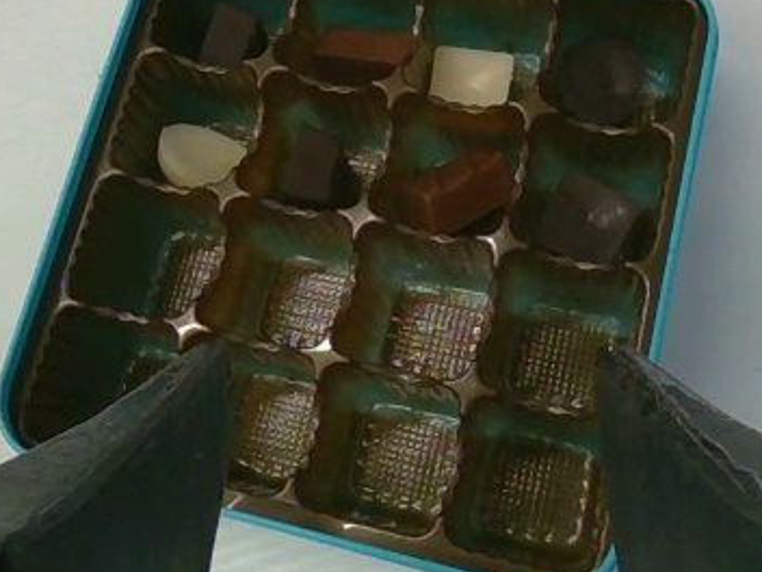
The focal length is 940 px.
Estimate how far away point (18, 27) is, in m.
0.373
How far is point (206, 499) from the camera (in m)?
0.130
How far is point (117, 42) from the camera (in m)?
0.294
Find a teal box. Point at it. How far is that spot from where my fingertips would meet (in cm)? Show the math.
Where the fingertips would meet: at (409, 362), depth ≈ 15.0 cm
Teal box: at (414, 339), depth ≈ 30.3 cm
Ahead = object depth - fingertip depth = 30.3 - 15.0 = 15.3 cm
Right of the fingertips ≈ 0.0 cm
Down from the fingertips ≈ 1.0 cm
Total distance = sqrt(ahead^2 + right^2 + down^2) = sqrt(15.3^2 + 0.0^2 + 1.0^2) = 15.3 cm
